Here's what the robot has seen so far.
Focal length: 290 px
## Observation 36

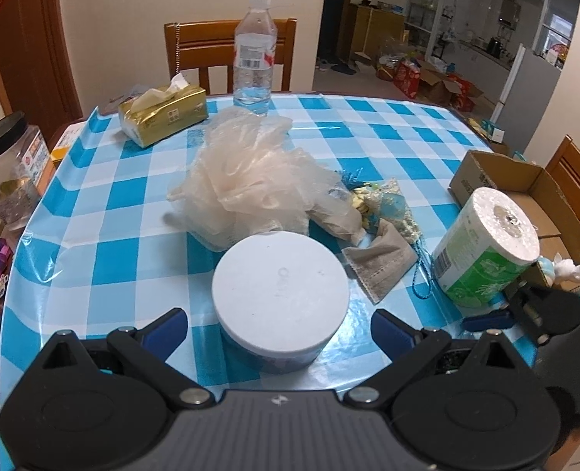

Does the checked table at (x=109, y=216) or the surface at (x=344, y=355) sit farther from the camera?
The checked table at (x=109, y=216).

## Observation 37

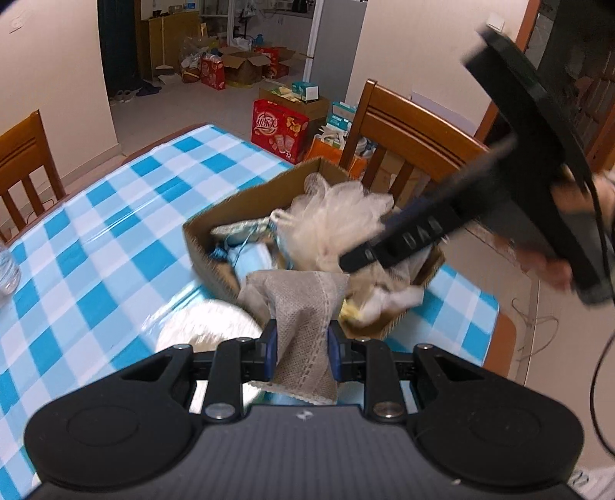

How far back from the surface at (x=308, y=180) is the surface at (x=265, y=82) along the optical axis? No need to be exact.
2538mm.

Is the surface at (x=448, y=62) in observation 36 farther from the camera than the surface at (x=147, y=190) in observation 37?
Yes.

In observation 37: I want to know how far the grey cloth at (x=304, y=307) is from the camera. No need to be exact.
147mm.

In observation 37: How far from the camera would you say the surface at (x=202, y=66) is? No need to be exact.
2585mm.

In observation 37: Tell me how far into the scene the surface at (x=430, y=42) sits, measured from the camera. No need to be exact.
1144mm.

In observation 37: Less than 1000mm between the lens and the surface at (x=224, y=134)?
Yes.

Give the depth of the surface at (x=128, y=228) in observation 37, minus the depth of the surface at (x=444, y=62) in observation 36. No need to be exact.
-2467mm.

